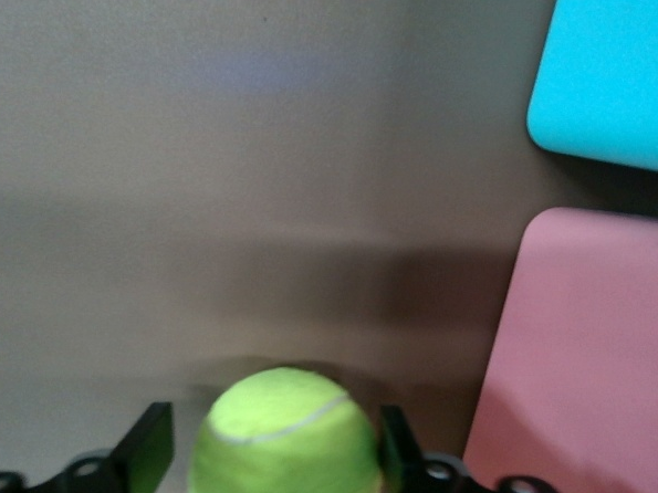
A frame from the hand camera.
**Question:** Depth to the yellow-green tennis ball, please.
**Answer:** About 12.7 cm.

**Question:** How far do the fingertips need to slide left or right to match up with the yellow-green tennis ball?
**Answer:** Right 0.4 cm.

